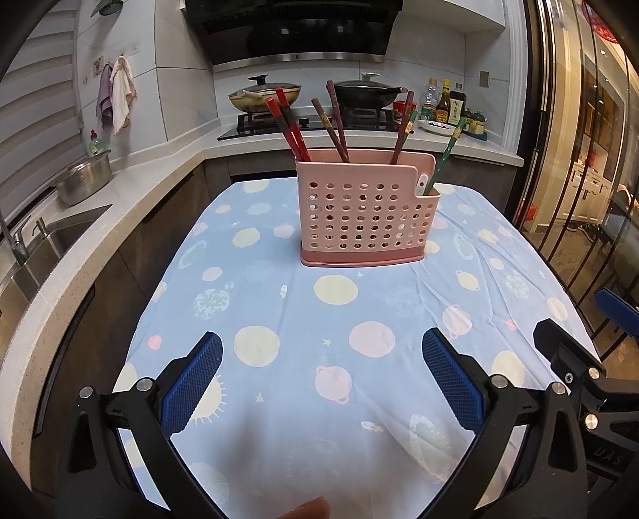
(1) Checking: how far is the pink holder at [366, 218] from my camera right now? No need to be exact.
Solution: 293 mm.
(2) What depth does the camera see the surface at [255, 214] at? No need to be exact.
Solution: 447 mm.
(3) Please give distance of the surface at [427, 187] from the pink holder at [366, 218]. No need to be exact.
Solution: 108 mm.
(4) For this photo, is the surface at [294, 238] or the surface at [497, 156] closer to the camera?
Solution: The surface at [294, 238].
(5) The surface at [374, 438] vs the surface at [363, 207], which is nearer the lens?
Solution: The surface at [374, 438].
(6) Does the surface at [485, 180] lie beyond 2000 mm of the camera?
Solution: No.
